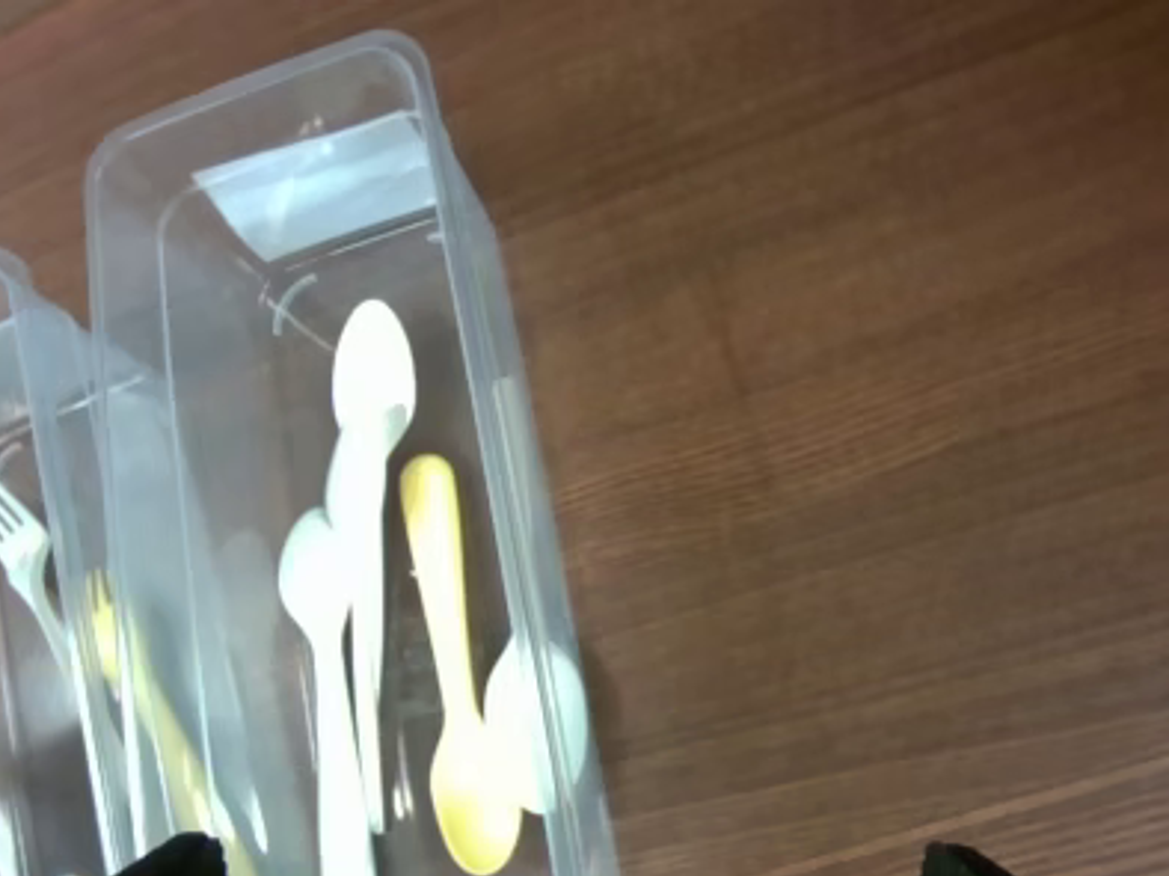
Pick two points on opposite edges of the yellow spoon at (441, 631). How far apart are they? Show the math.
True size ≈ 15.9 cm
Edge pixels: (408, 465), (491, 875)
Size in the image = sqrt((491 - 408)^2 + (875 - 465)^2) = 418 px
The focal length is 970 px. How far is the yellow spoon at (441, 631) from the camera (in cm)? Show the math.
Depth = focal length * true size / size in the image = 970 * 15.9 / 418 = 36.9 cm
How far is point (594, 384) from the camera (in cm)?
38.7
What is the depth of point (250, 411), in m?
0.417
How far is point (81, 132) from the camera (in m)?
0.485
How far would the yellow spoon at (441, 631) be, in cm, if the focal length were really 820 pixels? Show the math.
Depth = focal length * true size / size in the image = 820 * 15.9 / 418 = 31.2 cm
